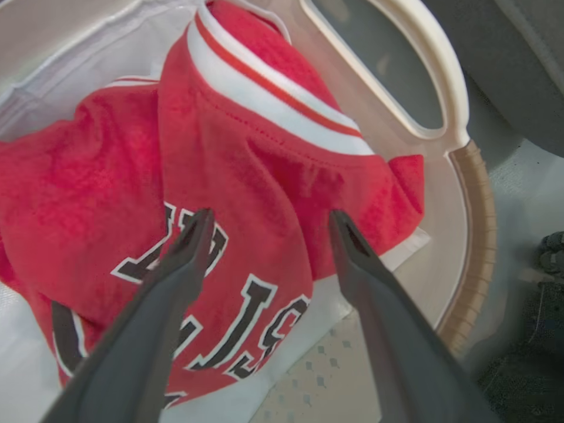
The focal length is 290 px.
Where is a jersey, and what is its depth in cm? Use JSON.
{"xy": [228, 137], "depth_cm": 10.2}
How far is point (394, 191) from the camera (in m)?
0.124
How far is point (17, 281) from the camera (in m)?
0.147
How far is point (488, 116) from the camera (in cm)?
32.3
